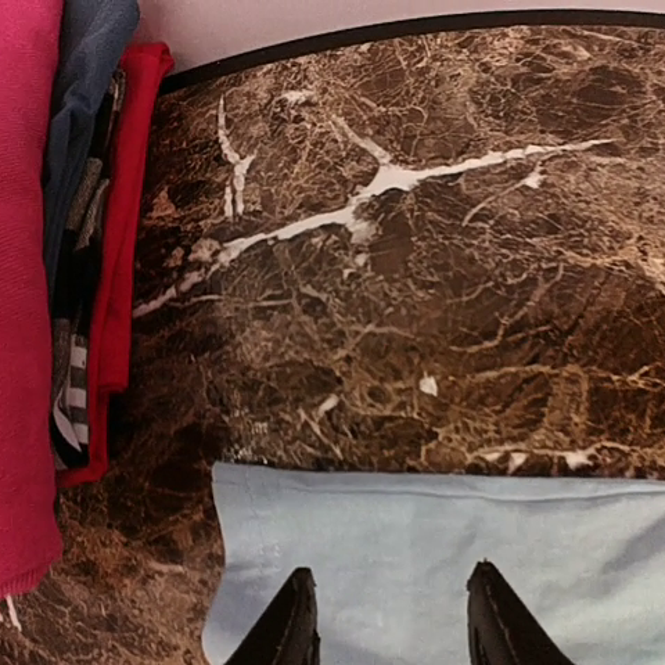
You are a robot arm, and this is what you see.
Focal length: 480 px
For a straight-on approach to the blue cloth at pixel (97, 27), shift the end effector 124 mm left and 146 mm up.
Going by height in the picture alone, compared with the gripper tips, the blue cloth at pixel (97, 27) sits higher.
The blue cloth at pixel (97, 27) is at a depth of 146 mm.
